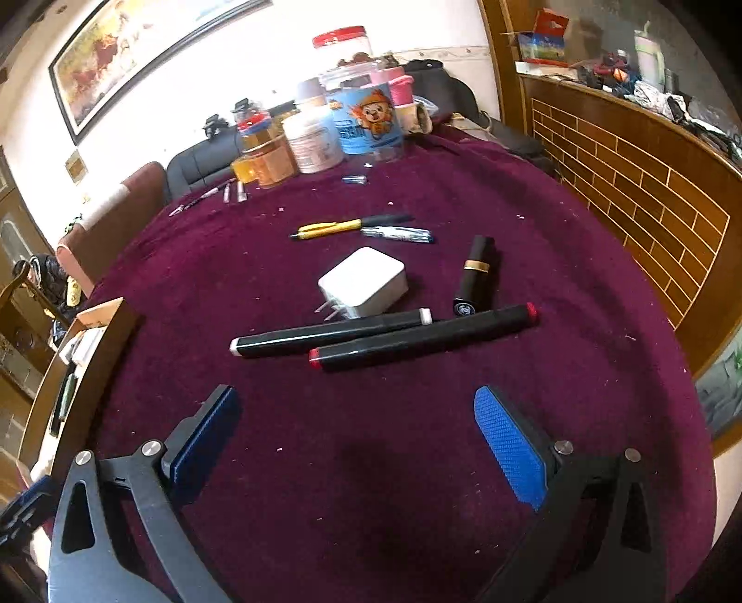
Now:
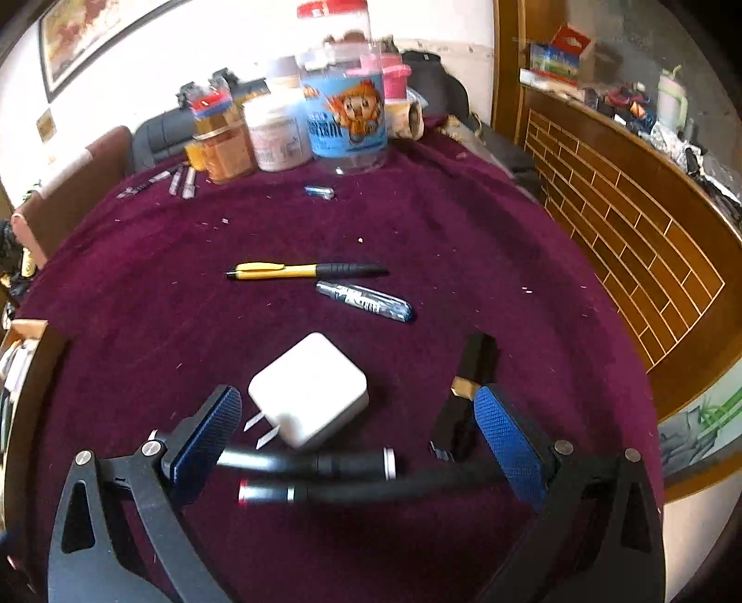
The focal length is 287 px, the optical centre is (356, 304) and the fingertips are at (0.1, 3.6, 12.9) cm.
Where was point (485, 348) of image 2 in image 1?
[488, 243]
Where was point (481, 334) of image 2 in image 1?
[485, 237]
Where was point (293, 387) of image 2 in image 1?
[351, 276]
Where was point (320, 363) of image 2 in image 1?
[369, 261]
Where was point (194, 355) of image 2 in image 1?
[268, 291]
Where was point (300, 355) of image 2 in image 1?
[354, 259]
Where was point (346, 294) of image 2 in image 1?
[383, 231]
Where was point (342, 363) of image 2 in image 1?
[386, 259]
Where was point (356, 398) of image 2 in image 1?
[397, 274]
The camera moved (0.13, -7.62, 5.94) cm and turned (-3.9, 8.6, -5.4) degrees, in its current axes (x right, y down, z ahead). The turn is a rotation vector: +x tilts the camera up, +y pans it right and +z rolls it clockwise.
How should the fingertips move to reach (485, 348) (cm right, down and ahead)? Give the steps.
Match in image 1: (488, 243)
Lens distortion: too large to triangulate
Estimated depth ≈ 15.2 cm
Right of the camera ≈ 7.5 cm
Down from the camera ≈ 2.5 cm
From the fingertips = (right, down, depth) − fingertips = (7.5, 2.5, 15.2) − (0.1, 3.6, 12.9) = (7.4, -1.1, 2.3) cm
If I closed now, would that point be between the fingertips? no
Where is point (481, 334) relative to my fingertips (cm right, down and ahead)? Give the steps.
Match in image 1: (485, 237)
Lens distortion: too large to triangulate
Estimated depth ≈ 15.7 cm
Right of the camera ≈ 7.4 cm
Down from the camera ≈ 1.8 cm
From the fingertips = (right, down, depth) − fingertips = (7.4, 1.8, 15.7) − (0.1, 3.6, 12.9) = (7.3, -1.8, 2.8) cm
If I closed now, would that point be between the fingertips? no
